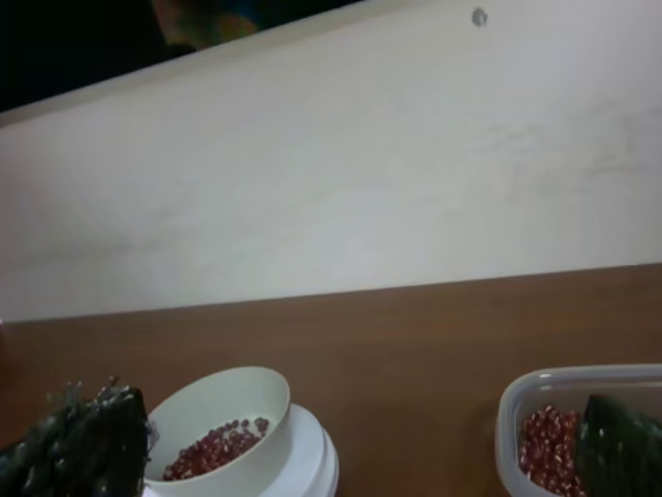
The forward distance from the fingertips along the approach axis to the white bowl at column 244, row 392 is 22.9 centimeters.
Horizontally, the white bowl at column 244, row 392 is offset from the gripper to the left.
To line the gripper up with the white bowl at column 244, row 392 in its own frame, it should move 10.9 centimeters to the left and 20.5 centimeters down.
